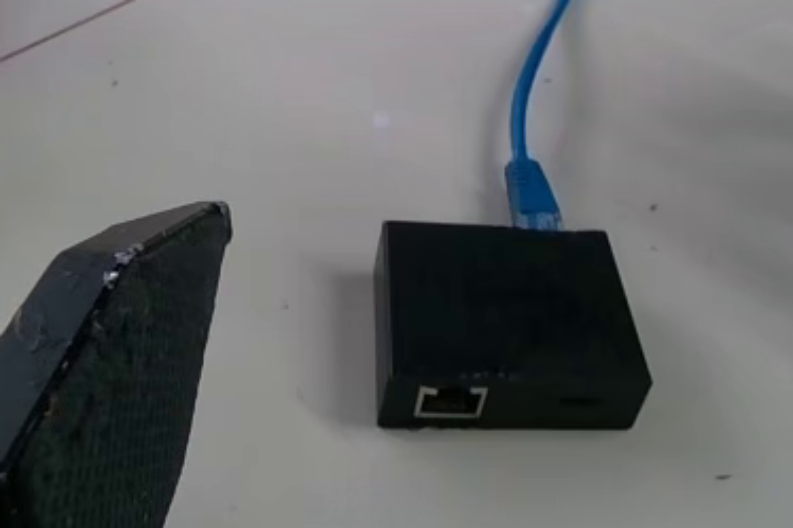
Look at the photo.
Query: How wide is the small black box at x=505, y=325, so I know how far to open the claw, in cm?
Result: ~5.2cm
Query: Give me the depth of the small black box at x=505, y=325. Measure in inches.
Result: ~6.6in
